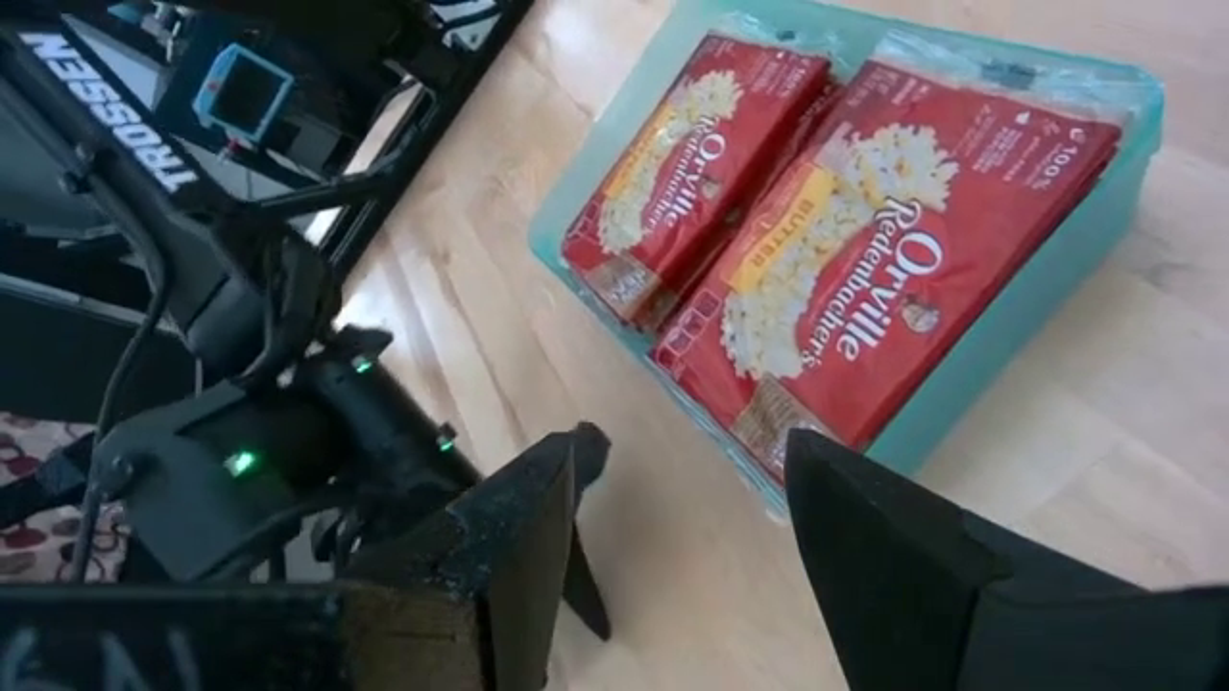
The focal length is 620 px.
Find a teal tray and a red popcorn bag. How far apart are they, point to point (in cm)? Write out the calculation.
Teal tray: pixel (1068, 258), depth ≈ 21.7 cm
Red popcorn bag: pixel (949, 164), depth ≈ 22.2 cm
Gap in the image plane ≈ 5.2 cm
Depth gap = 22.2 - 21.7 = 0.5 cm
Total distance = √(gap in the image plane² + depth gap²) = √(5.2² + 0.5²) = 5.2 cm
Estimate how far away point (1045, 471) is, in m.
0.234
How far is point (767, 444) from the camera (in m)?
0.235
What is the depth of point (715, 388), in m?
0.259
